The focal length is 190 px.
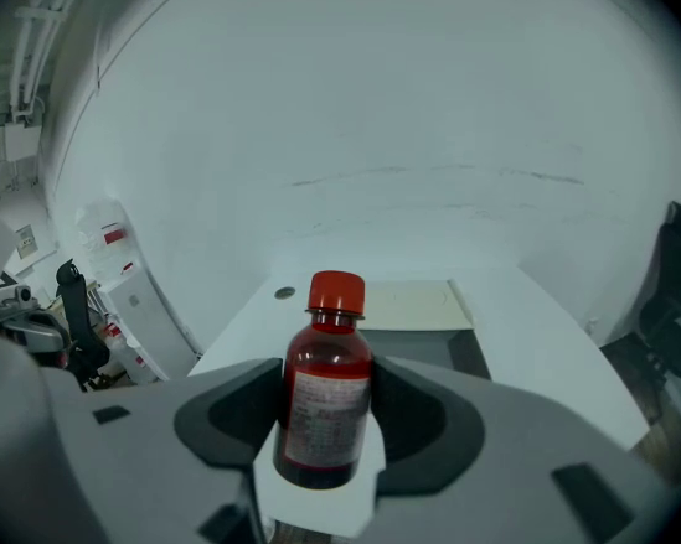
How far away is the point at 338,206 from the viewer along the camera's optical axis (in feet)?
1.582

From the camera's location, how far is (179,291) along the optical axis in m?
0.736

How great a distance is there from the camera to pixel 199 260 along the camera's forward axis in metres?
0.629

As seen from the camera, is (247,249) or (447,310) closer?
(447,310)

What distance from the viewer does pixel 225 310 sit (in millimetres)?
737

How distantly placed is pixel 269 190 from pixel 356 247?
0.978 ft

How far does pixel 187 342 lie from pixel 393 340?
125.4cm

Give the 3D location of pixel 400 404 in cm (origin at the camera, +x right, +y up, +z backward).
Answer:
(2.5, -5.4, -6.6)

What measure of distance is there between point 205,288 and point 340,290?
839 millimetres

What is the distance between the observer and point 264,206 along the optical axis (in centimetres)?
50.6

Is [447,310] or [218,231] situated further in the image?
[218,231]

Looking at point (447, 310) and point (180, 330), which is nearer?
point (447, 310)

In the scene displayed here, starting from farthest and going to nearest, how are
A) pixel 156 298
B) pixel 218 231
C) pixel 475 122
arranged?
pixel 156 298 → pixel 218 231 → pixel 475 122

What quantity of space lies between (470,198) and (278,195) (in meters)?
0.516

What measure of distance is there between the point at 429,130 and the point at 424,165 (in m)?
0.085

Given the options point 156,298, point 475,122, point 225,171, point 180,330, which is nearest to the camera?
point 475,122

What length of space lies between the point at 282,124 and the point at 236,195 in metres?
0.248

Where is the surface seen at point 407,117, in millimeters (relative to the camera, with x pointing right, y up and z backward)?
(162, 360, -349)

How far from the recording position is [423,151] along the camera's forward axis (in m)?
0.384

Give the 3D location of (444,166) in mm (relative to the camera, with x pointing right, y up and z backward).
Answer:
(258, 254, -391)

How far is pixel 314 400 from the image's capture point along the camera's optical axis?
0.235 feet

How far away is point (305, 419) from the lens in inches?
2.80

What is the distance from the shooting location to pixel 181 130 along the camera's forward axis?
1.300ft
